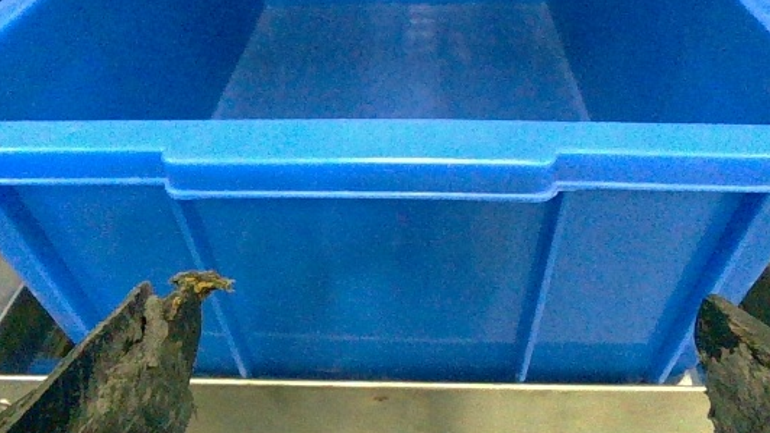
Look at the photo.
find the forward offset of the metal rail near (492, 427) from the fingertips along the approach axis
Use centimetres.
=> 10.6 cm
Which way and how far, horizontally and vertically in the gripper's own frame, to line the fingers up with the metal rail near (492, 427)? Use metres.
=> right 0.037 m and down 0.177 m
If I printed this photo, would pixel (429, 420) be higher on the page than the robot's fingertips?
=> no
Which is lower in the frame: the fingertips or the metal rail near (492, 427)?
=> the metal rail near (492, 427)
